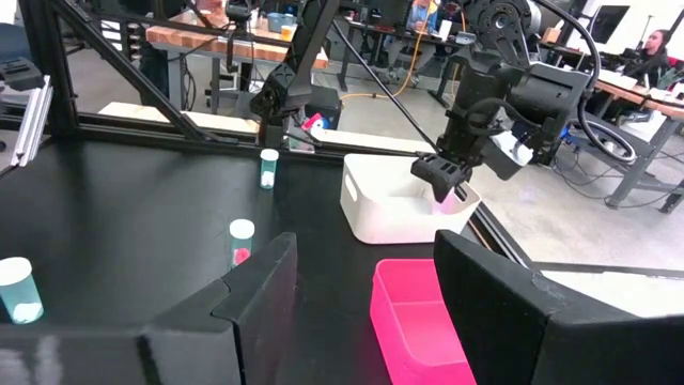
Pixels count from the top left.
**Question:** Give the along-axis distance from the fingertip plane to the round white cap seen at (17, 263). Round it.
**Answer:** approx. 0.16 m

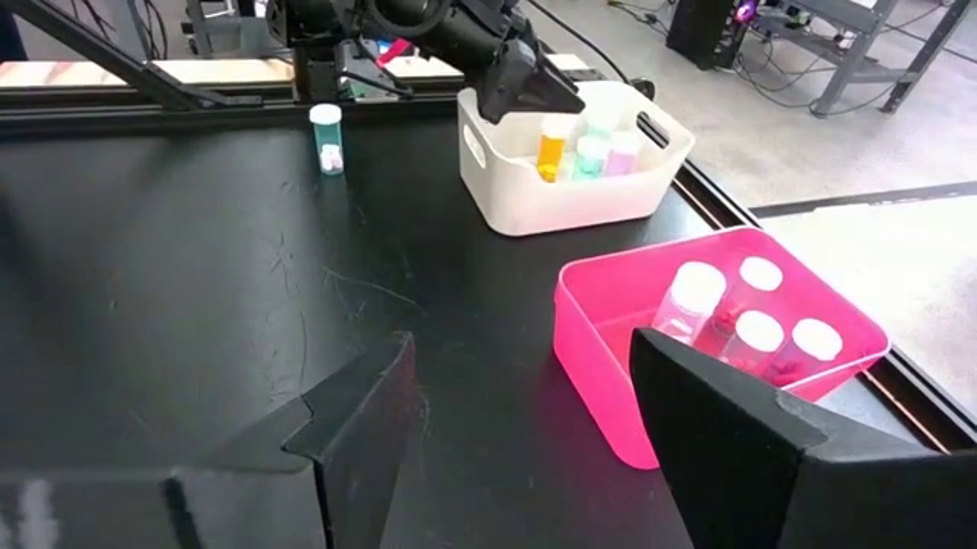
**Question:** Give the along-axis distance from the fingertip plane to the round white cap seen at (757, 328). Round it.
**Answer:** approx. 0.18 m

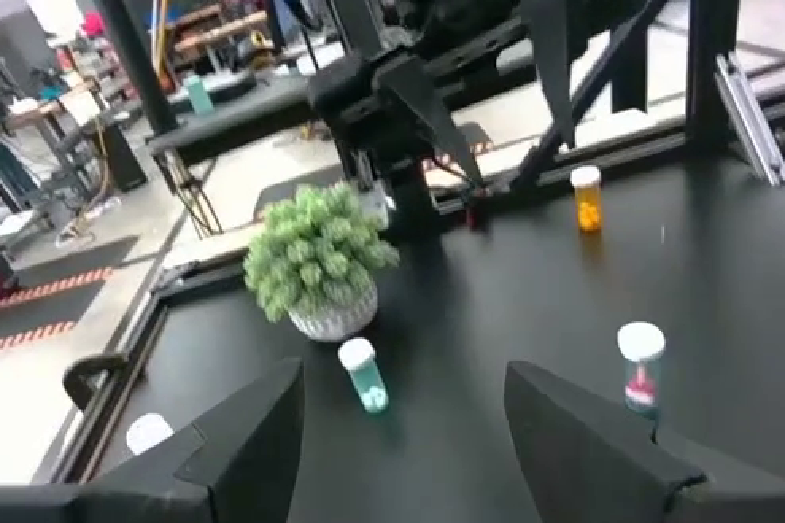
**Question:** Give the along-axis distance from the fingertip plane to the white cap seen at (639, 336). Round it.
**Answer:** approx. 0.22 m

